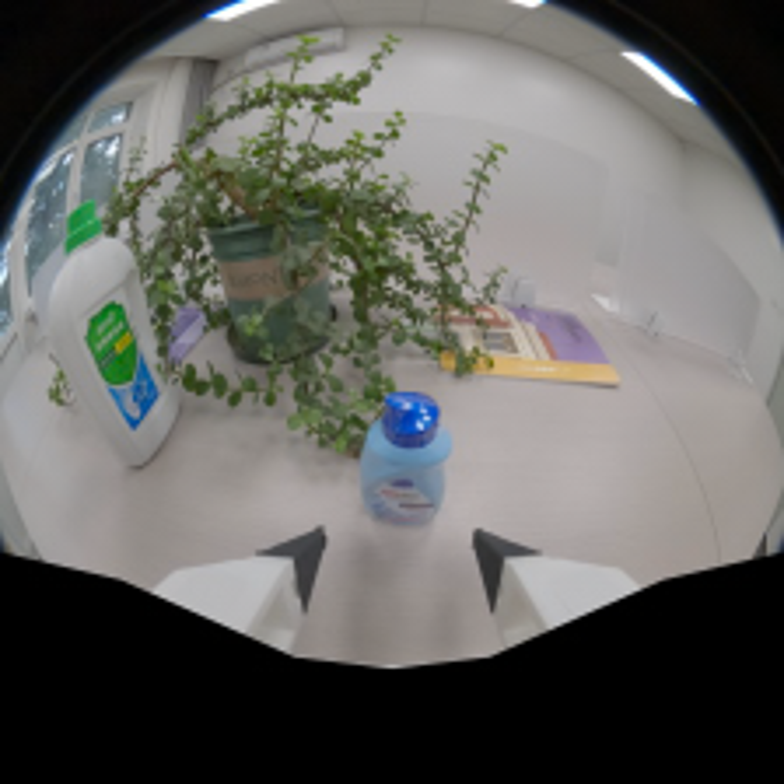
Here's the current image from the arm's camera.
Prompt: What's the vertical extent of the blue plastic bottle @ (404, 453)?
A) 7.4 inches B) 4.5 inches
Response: B

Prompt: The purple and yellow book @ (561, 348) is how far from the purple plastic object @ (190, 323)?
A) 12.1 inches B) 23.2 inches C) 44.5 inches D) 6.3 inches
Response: B

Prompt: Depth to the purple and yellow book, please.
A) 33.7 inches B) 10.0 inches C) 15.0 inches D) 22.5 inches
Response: C

